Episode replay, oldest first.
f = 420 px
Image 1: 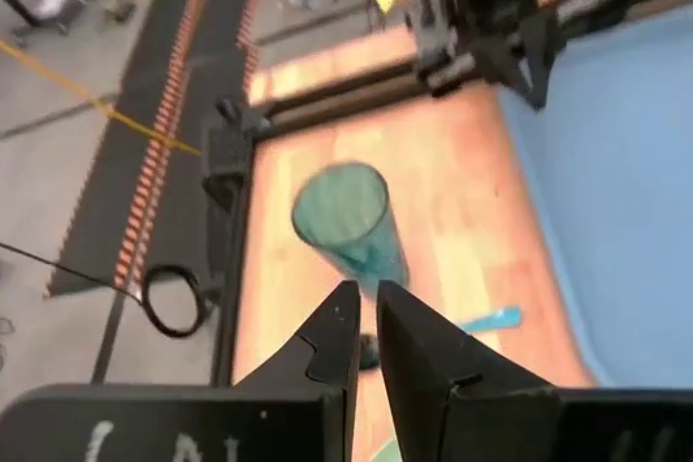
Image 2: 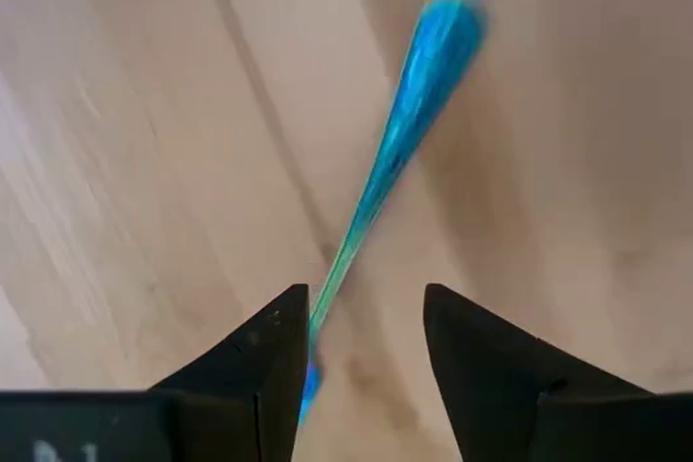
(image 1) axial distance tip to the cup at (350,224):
11.5 inches
